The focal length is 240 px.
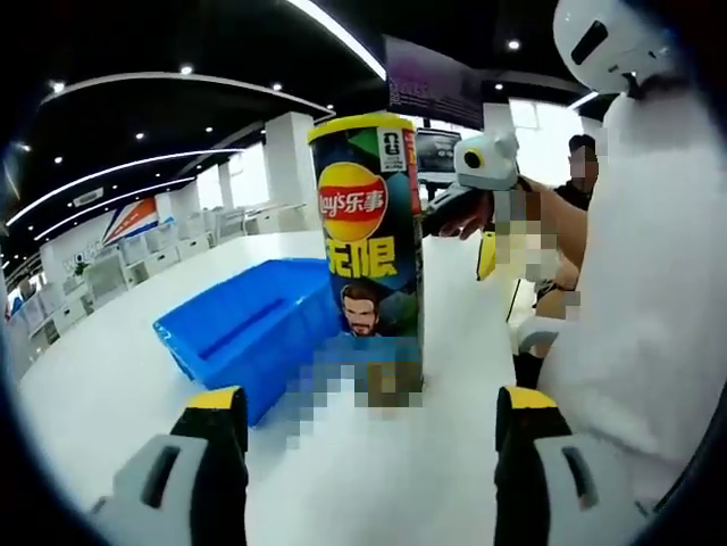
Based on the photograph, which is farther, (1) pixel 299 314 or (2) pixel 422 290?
(1) pixel 299 314

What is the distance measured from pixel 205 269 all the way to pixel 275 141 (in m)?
4.106

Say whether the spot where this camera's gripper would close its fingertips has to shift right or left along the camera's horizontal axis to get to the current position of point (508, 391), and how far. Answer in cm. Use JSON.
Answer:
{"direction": "right", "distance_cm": 6.4}

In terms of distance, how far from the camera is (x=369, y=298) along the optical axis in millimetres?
142

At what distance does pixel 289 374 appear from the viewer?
207mm

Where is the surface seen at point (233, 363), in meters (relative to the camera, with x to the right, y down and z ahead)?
(-0.097, 0.061, 0.142)

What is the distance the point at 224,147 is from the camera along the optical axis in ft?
14.039

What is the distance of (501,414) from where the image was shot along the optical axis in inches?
3.06

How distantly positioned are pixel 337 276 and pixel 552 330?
42.3 cm

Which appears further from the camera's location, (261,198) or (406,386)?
(261,198)

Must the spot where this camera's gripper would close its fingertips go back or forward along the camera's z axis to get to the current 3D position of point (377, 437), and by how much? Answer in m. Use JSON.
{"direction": "forward", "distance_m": 0.028}

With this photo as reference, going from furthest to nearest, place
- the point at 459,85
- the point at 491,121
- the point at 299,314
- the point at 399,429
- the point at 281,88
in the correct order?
the point at 491,121, the point at 281,88, the point at 459,85, the point at 299,314, the point at 399,429

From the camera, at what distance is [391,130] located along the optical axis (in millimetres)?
108

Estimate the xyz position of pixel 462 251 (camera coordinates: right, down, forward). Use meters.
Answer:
(0.216, -0.058, 0.531)

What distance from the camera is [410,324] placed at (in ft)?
0.509

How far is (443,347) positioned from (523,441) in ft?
0.638

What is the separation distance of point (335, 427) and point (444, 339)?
15.3 cm

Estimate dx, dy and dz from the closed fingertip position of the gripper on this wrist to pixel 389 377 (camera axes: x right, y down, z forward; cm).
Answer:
(1.6, 2.4, 4.2)

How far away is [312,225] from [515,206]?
4.140 metres

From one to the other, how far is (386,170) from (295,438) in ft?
0.654

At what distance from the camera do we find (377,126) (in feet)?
0.345

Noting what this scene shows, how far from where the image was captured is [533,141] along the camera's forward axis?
2.995 metres

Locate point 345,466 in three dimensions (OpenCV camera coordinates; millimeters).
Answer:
(-17, 133, 129)

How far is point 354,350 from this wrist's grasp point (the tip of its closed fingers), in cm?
3.8

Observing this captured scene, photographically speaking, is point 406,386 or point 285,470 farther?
point 406,386

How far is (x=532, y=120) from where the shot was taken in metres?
2.822

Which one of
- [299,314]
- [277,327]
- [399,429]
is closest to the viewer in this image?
[399,429]
